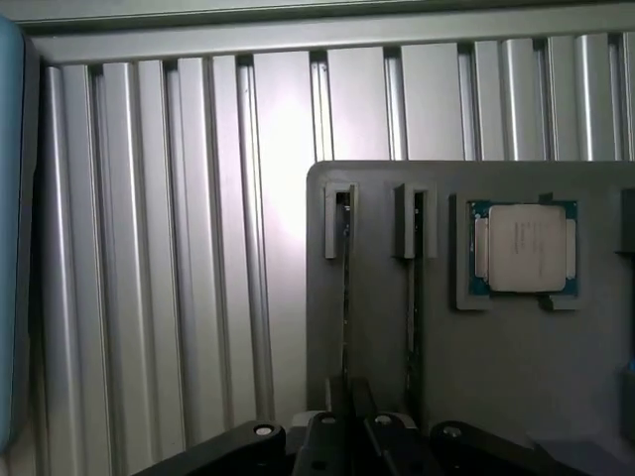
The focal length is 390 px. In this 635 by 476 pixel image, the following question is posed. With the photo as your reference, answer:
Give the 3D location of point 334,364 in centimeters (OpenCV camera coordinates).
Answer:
(0.9, 6.2, 20.0)

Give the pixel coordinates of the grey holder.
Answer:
[496, 377]

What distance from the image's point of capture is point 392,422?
4.16 inches

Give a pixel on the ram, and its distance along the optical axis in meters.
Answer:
(344, 288), 0.200 meters

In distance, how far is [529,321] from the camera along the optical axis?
7.86 inches

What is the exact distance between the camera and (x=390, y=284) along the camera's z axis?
7.87 inches

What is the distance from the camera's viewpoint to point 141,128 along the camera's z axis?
0.21 meters

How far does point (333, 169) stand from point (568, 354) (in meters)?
0.15

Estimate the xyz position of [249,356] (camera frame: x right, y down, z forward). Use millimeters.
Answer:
(-36, 61, 207)

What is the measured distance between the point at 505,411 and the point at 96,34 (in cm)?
29.5

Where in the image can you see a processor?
(523, 246)

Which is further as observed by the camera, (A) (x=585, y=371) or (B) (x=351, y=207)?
(A) (x=585, y=371)

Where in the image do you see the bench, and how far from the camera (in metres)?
(150, 297), 0.209 metres

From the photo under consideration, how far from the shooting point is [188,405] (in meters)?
0.21

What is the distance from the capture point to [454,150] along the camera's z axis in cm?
20.7

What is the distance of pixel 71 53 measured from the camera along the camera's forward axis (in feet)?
0.68

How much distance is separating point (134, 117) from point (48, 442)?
0.596 feet

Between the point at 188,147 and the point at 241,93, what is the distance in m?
0.04

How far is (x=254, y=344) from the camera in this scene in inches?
8.24

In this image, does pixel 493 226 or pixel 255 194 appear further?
pixel 255 194

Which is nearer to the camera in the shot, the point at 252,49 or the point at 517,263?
the point at 517,263
